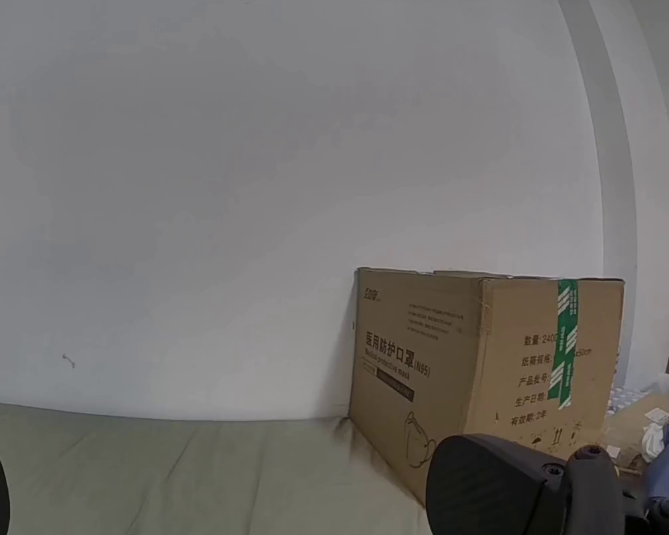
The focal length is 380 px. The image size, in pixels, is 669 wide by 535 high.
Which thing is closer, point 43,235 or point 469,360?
point 469,360

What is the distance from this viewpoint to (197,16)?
1041 mm

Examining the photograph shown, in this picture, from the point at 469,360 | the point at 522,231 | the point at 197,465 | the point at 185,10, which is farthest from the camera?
the point at 522,231

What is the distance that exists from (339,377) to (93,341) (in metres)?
0.798

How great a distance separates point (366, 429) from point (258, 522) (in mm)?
520

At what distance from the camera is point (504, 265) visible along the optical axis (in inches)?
56.62

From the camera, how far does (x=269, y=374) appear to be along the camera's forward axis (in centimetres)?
114.7

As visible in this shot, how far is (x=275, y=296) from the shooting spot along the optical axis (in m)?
1.147

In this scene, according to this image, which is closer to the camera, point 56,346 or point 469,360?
point 469,360

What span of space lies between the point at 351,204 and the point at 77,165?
881mm

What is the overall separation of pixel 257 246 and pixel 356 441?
64.9cm

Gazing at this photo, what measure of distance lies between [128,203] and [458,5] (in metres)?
1.600

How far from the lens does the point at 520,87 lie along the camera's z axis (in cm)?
149.4

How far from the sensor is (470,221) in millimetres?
1377

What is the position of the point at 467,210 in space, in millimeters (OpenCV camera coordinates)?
(502, -203, 1371)

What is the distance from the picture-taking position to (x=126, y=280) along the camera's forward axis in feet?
3.256

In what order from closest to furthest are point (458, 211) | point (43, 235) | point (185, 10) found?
point (43, 235) → point (185, 10) → point (458, 211)

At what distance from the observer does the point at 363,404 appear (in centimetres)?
112.4

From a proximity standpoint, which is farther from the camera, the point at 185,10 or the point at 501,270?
the point at 501,270

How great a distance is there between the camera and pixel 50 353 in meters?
0.909

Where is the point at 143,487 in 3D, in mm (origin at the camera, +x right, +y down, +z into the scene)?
(-374, 482, 644)

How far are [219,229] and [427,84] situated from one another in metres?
0.947

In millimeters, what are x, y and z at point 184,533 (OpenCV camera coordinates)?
(-233, 487, 535)
